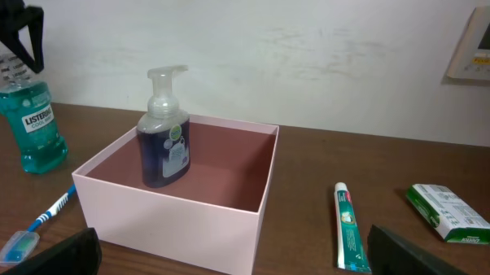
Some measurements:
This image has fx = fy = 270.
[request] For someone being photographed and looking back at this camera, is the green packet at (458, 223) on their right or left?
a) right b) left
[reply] b
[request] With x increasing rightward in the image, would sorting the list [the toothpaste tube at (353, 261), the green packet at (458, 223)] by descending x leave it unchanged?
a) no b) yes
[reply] a
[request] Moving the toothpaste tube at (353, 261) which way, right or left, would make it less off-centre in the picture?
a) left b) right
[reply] a
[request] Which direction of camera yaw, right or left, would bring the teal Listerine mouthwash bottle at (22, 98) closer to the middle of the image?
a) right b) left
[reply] b
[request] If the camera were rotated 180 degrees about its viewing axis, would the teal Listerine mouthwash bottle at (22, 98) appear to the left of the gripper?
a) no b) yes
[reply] a
